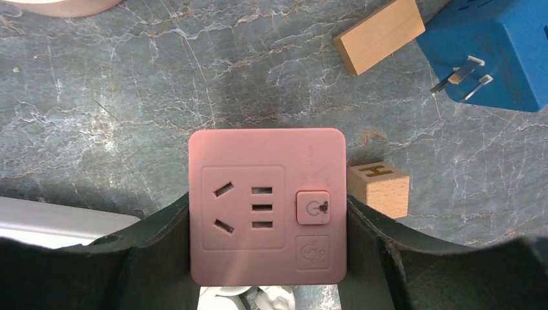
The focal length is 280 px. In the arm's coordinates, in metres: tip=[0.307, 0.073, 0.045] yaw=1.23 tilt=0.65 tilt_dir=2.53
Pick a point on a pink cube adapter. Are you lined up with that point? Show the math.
Pink cube adapter: at (267, 174)
Spot straight below the gripper: (269, 187)
Error right in the picture ≈ -0.009 m
Error up in the picture ≈ 0.022 m
Picture right, in the arm's axes = (cos(yaw), sin(yaw)) = (cos(1.23), sin(1.23)) = (0.334, 0.942)
Picture up, in the arm's axes = (-sin(yaw), cos(yaw)) = (-0.942, 0.334)
Move = error right × picture right + error up × picture up = -0.009 × (0.334, 0.942) + 0.022 × (-0.942, 0.334) = (-0.024, -0.001) m
New position = tip + move = (0.307, 0.073) + (-0.024, -0.001) = (0.283, 0.072) m
Distance to move = √((-0.024)² + (-0.001)²) = 0.024 m
Lined up (within 0.02 m)? 0.024 ≥ 0.02, so no
